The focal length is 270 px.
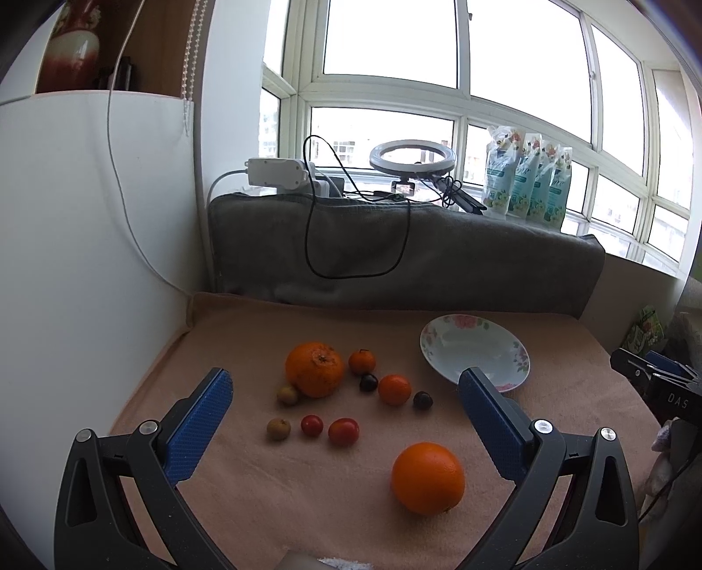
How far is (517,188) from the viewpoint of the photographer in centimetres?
53.4

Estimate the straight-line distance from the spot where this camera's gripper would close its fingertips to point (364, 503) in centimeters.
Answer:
17.8

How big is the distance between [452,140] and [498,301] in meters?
0.907

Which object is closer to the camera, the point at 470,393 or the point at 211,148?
the point at 470,393

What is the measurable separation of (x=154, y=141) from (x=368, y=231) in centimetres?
35.4

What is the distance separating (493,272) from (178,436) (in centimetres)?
48.8

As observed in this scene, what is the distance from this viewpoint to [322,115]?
996 millimetres

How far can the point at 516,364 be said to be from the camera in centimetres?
33.7

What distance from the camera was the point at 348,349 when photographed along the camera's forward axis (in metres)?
0.399

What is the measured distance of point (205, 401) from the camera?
8.2 cm

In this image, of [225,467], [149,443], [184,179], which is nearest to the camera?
[149,443]

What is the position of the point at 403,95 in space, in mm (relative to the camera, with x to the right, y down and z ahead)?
(237, -809, 881)

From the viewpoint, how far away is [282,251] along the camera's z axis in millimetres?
439

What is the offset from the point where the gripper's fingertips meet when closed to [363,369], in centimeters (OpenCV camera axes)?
(2.2, 6.8, 21.3)

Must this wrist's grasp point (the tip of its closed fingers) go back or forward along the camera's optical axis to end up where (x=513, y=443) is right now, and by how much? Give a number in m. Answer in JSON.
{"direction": "back", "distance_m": 0.071}

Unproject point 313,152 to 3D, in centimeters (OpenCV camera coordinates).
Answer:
(-14.4, -61.9, 108.1)

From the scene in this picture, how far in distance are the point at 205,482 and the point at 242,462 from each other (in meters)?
0.048

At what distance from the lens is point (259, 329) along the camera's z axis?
0.427 meters

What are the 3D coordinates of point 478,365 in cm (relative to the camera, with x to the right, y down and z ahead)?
(20.2, 11.2, 36.4)

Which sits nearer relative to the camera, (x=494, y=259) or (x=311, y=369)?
(x=311, y=369)

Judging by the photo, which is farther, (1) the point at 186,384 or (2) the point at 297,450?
(1) the point at 186,384

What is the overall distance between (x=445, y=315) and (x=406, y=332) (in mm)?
88

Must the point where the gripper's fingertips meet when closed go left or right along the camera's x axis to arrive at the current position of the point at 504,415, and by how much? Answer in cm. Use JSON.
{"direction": "right", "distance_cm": 5.2}

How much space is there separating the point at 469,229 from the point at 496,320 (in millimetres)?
190

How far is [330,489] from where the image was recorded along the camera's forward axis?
20.8cm

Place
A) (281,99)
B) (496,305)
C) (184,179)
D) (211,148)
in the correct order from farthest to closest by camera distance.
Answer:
(281,99) → (496,305) → (211,148) → (184,179)

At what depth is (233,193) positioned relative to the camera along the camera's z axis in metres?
0.423
